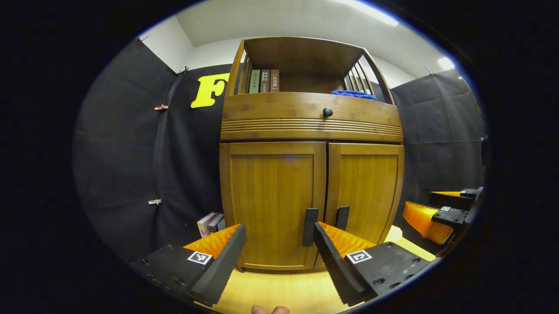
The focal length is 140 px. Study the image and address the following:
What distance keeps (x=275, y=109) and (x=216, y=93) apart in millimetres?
685

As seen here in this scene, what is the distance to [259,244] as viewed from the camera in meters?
0.362

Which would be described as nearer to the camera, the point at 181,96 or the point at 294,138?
the point at 294,138

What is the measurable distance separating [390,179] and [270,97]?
456mm

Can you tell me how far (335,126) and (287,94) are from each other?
16.7cm

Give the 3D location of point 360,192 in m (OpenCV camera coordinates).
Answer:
(0.230, 0.106, 0.336)

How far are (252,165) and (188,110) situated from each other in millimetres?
774

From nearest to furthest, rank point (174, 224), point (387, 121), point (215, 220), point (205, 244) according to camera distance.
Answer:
point (205, 244) < point (387, 121) < point (215, 220) < point (174, 224)

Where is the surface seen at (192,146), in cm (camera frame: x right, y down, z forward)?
(-54.3, -9.7, 75.8)

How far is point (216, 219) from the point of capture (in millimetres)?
542

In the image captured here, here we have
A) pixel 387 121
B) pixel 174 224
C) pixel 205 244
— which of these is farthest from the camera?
pixel 174 224

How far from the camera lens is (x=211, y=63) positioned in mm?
804

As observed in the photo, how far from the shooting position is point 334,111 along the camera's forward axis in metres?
0.339

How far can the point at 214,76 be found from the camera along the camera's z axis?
0.776 meters

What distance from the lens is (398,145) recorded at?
0.319m

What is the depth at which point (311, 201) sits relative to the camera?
0.351m

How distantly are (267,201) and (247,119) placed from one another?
254 mm

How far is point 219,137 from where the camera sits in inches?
30.59

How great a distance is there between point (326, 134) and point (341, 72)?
657 millimetres

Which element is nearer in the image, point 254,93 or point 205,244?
point 205,244

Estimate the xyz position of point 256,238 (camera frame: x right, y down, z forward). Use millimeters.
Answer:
(-67, 273, 361)

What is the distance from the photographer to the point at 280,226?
0.357m
